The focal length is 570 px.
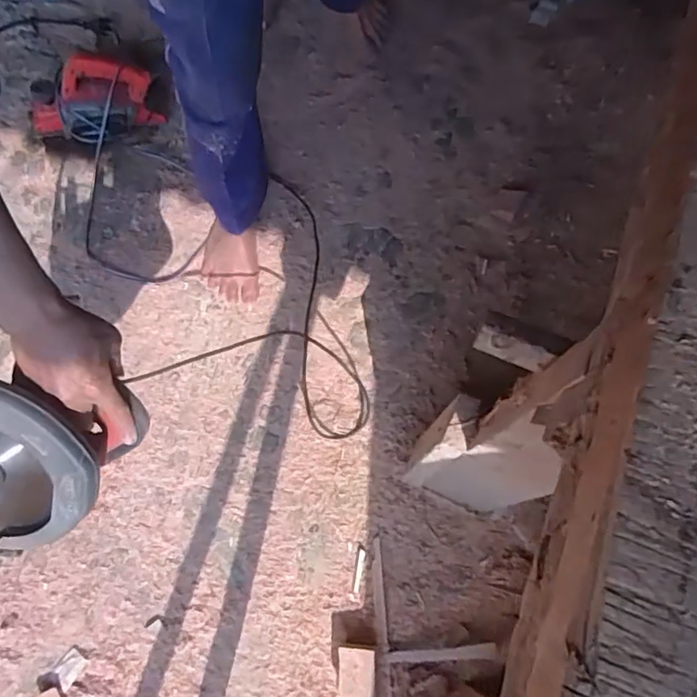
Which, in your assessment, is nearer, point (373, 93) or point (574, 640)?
point (574, 640)

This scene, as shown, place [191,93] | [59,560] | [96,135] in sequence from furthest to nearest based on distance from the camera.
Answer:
[96,135] → [59,560] → [191,93]

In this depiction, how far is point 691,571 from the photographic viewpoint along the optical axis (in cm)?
30.3

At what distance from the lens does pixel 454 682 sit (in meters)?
0.879

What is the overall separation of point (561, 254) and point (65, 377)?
913 mm

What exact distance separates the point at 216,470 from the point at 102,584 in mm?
259

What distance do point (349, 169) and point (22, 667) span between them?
1.065 metres

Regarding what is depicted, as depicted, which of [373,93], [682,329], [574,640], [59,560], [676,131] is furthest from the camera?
[373,93]

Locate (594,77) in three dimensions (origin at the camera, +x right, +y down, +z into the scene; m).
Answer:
(0.483, -0.543, 1.210)

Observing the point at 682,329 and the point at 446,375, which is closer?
the point at 682,329

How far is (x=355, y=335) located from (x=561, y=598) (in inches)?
30.30

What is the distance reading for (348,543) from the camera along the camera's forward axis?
0.948 metres

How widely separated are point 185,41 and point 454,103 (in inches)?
29.69

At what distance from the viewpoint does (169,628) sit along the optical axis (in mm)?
878

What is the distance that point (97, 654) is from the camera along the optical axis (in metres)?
0.856

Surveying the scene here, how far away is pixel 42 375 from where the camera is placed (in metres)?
0.500

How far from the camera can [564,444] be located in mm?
446

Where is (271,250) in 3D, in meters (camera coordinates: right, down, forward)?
(-0.157, -0.192, 1.106)

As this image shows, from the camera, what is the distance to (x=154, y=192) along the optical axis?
1.111m

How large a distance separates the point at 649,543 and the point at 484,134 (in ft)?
3.479

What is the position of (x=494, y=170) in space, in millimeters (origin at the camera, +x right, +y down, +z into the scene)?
(284, -357, 1187)

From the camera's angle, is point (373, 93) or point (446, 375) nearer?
point (446, 375)

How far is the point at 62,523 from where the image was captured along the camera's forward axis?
55.2 centimetres
